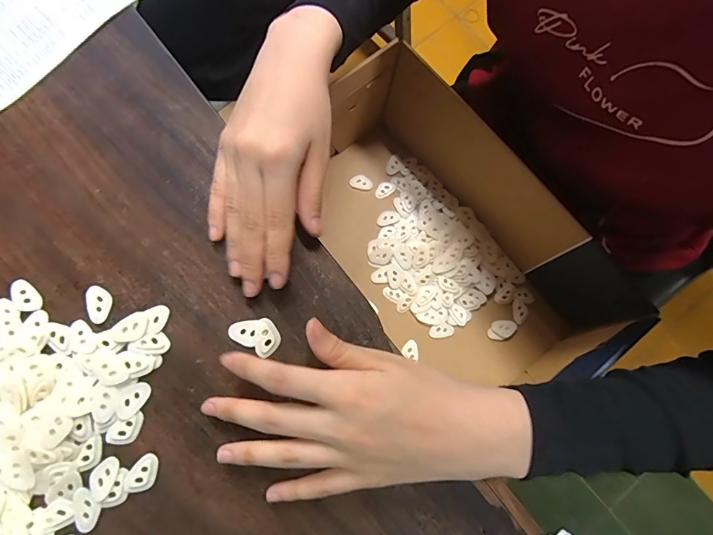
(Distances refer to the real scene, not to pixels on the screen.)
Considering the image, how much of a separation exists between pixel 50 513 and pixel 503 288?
42.1 cm

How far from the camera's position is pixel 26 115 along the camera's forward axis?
313 millimetres

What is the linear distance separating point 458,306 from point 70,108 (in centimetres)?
38.8

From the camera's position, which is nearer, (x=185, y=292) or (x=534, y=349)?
(x=185, y=292)

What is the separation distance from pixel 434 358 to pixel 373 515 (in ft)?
0.63

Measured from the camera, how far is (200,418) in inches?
10.82

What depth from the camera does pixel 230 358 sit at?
254 mm

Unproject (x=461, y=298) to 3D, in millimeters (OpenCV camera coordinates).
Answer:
(114, 33, 439)

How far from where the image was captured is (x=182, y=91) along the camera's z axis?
0.32 meters

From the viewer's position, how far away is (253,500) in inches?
10.41

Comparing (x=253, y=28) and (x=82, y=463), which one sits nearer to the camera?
(x=82, y=463)

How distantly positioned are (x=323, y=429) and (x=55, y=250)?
0.23 m

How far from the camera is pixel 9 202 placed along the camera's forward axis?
30.2cm

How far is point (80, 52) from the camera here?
32.2cm

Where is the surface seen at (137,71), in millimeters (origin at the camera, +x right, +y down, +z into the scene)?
(-170, -152, 318)

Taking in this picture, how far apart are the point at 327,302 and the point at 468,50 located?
122.0 cm

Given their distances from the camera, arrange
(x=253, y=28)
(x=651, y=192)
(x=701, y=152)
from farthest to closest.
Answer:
(x=253, y=28) > (x=651, y=192) > (x=701, y=152)

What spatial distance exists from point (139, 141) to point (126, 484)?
24.1 cm

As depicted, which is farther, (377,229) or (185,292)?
(377,229)

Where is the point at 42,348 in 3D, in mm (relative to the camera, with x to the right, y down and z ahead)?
(-214, 55, 279)

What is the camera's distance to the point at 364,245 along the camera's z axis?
454 mm

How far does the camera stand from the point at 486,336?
0.44 metres

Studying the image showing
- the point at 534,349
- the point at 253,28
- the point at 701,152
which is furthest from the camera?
the point at 253,28
